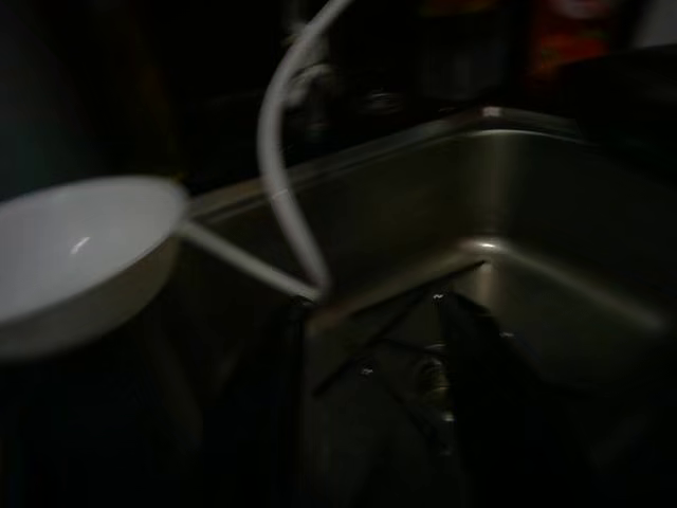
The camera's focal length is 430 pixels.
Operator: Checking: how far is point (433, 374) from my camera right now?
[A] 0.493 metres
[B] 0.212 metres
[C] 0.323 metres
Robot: A
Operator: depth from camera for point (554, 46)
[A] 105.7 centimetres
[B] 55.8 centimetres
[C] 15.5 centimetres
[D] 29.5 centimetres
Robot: B
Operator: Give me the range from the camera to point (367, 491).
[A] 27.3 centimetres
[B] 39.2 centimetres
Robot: B
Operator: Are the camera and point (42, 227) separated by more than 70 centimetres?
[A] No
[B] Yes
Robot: A
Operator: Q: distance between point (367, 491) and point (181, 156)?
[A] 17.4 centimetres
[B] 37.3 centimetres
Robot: B
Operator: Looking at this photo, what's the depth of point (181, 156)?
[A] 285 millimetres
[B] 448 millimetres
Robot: B
